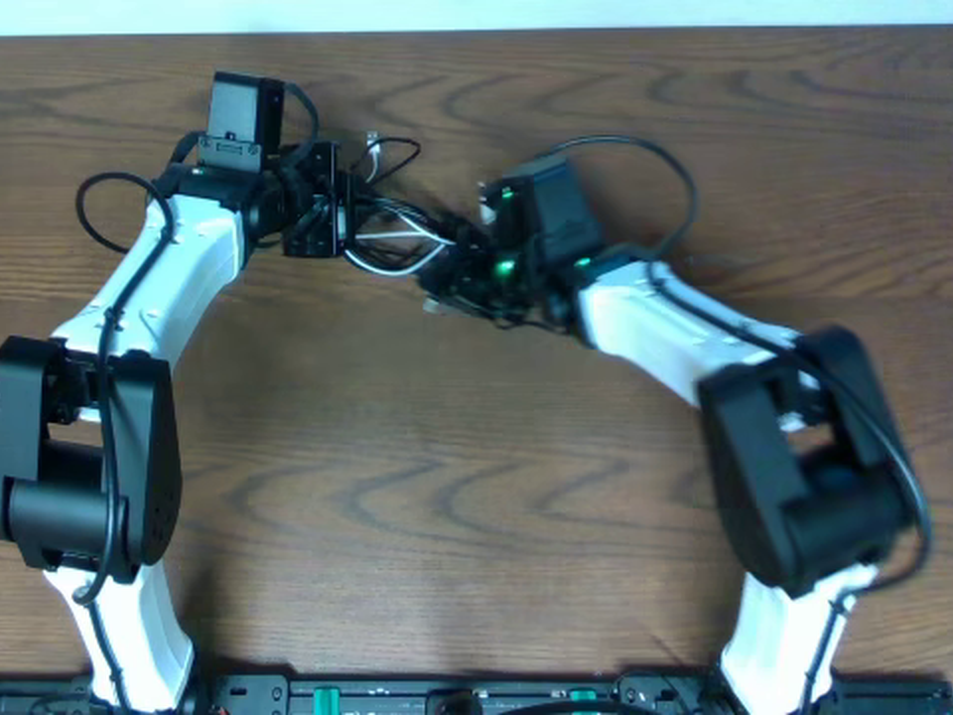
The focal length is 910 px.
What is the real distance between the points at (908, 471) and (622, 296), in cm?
21.3
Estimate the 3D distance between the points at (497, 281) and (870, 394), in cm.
36.9
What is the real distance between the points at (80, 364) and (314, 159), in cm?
36.5
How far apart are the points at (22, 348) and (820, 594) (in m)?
0.479
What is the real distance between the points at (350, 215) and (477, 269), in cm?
12.7
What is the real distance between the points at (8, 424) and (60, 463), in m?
0.037
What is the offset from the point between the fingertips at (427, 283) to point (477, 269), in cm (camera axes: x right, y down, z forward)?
4.0, -0.5, -9.4
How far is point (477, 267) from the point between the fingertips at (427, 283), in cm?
10.3
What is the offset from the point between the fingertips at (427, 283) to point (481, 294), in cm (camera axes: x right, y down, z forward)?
4.4, 1.9, -9.2
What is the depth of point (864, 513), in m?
0.491
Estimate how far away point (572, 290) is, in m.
0.686
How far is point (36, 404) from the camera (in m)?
0.488
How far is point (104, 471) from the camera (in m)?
0.491
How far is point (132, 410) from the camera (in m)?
0.481
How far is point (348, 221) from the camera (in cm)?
80.9
